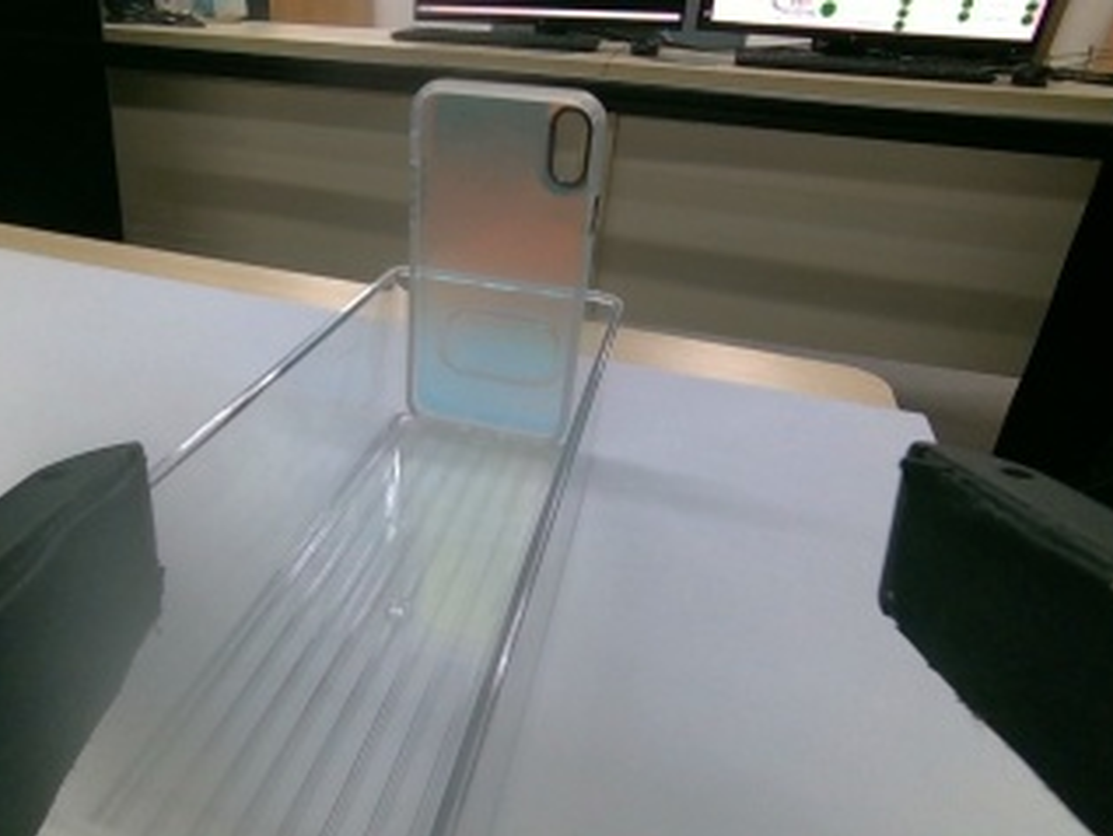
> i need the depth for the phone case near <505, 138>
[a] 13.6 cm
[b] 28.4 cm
b
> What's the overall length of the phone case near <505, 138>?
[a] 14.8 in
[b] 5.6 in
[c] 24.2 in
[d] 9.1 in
b
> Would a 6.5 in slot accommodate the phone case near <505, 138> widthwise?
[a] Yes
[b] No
a
